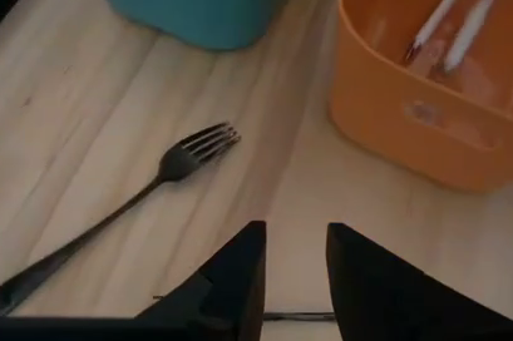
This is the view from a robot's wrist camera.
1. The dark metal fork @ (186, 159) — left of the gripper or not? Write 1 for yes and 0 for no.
1
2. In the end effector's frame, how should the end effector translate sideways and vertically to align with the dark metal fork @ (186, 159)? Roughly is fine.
7 centimeters left, 4 centimeters down.
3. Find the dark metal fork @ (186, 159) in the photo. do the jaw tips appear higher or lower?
Lower.
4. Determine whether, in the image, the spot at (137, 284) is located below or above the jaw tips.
Below.
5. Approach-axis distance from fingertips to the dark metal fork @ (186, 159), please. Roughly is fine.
19 centimeters.
